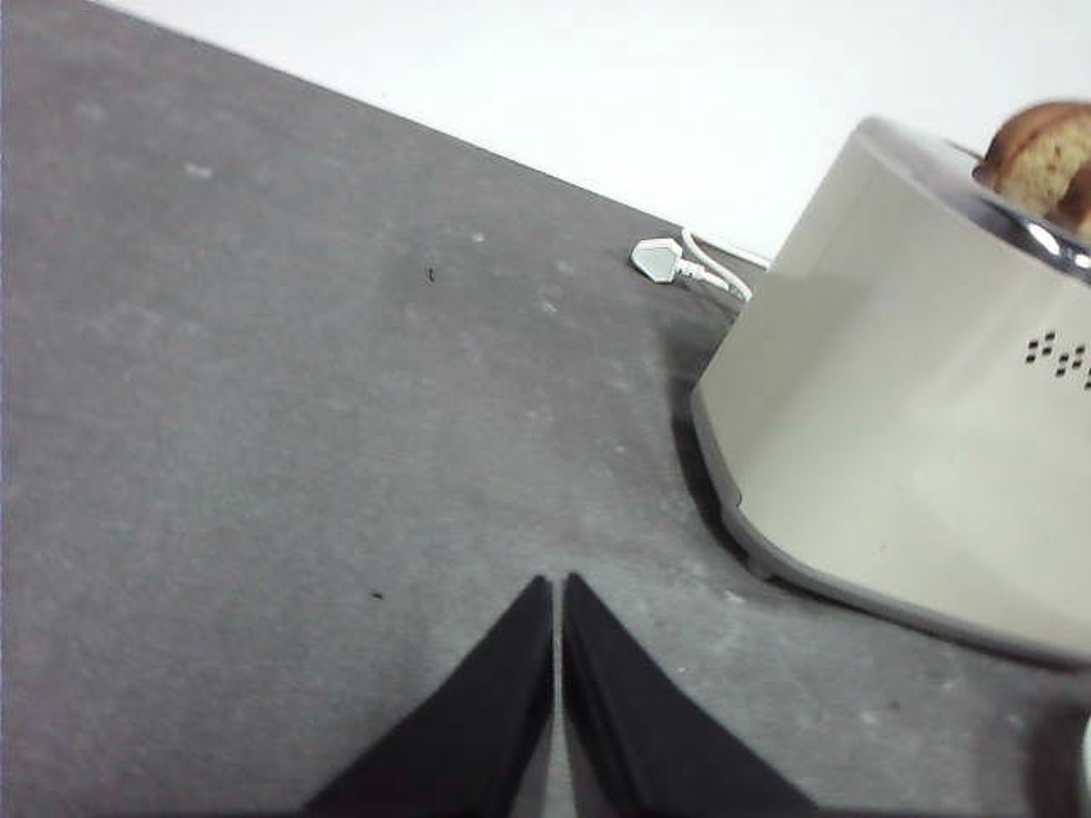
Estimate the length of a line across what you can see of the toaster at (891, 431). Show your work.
Physical span ≈ 22.0 cm
Edges: (891, 121), (891, 617)
Span in the image = 617 − 121 = 496 px
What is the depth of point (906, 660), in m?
0.35
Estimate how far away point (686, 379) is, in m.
0.49
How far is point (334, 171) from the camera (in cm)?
52.8
